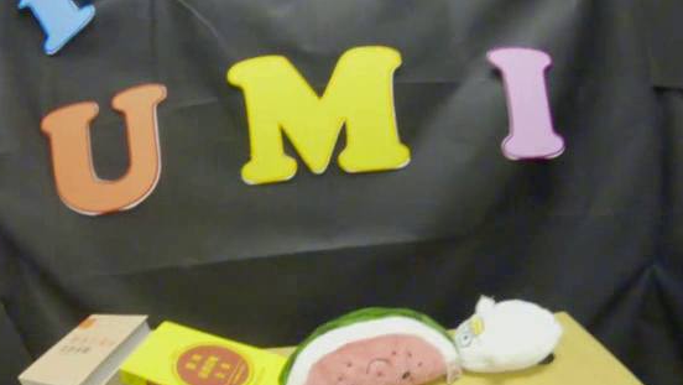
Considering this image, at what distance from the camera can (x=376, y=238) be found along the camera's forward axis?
0.795 m

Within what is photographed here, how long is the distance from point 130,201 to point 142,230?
8.0cm

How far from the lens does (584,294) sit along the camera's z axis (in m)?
0.823

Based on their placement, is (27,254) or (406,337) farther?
(27,254)

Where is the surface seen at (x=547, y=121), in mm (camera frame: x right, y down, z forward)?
(450, -203, 797)

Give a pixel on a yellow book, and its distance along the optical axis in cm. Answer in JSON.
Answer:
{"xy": [207, 373], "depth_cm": 53.7}

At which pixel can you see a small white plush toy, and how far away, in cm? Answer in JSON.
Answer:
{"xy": [510, 333], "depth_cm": 53.6}

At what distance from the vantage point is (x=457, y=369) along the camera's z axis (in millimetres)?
547

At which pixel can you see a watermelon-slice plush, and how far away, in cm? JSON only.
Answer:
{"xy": [368, 358], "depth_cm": 51.5}

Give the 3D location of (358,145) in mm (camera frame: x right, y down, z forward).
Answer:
(32, -109, 791)

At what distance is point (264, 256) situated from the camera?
2.576 feet

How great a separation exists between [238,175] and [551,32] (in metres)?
0.792

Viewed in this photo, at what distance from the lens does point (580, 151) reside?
0.804m

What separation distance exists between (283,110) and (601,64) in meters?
0.764

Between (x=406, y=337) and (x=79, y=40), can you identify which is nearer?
(x=406, y=337)

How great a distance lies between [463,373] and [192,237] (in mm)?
598

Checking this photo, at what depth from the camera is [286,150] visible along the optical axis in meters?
0.792

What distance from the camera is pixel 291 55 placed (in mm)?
767

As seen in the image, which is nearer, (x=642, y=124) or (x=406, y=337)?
(x=406, y=337)

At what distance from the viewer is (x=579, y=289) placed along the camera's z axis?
2.698 ft
